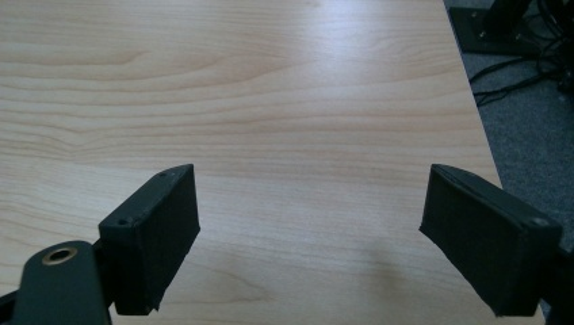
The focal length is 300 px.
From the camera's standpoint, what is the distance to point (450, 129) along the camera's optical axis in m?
0.153

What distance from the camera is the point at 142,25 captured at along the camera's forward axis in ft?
0.668

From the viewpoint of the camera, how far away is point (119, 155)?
14.7cm

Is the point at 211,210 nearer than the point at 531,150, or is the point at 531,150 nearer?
the point at 211,210

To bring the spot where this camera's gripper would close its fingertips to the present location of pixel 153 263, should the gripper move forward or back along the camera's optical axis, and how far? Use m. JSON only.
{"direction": "back", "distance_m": 0.044}

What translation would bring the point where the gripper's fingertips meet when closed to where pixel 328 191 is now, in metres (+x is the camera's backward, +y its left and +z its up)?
(-0.023, -0.010, -0.007)

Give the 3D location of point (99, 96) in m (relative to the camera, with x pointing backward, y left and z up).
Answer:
(-0.168, 0.108, 0.038)

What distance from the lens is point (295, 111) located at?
16.1 centimetres

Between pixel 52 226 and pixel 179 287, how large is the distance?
66 millimetres

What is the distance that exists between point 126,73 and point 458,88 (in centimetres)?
19.7

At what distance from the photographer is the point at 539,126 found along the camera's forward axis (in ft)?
3.434

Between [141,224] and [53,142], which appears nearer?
[141,224]

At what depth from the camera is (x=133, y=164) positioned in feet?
0.474

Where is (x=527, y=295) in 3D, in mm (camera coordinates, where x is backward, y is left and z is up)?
(-64, -53, -29)

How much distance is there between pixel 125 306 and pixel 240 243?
5.9 centimetres

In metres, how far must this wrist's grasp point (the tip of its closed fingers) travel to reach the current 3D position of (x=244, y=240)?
0.039

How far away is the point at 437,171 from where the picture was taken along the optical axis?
8.7cm

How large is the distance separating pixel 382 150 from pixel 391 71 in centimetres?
6.0

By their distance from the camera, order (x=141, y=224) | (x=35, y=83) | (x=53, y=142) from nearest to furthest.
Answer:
(x=141, y=224)
(x=53, y=142)
(x=35, y=83)

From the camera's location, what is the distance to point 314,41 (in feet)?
0.630

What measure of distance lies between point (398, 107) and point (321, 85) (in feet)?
0.147

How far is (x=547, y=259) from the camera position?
6.2 centimetres

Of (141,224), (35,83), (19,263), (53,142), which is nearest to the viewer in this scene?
(141,224)

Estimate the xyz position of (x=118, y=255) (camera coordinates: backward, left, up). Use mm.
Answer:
(-64, 37, -20)

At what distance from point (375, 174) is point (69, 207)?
0.466 ft

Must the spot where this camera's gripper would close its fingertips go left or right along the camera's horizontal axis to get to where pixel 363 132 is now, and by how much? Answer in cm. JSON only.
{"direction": "right", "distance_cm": 3.1}
